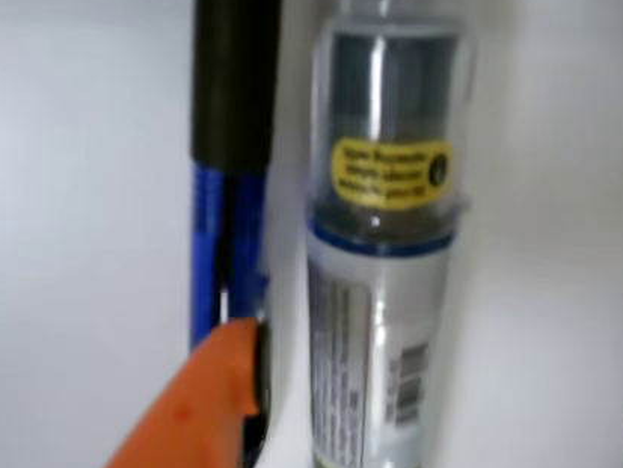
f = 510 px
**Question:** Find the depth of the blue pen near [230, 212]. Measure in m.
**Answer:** 0.071 m

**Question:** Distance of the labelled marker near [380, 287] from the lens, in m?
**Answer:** 0.067 m

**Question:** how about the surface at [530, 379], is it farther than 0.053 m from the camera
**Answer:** yes

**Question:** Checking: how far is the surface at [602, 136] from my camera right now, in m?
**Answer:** 0.083 m

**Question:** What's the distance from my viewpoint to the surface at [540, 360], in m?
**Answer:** 0.103 m

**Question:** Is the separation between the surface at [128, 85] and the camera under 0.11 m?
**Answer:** yes

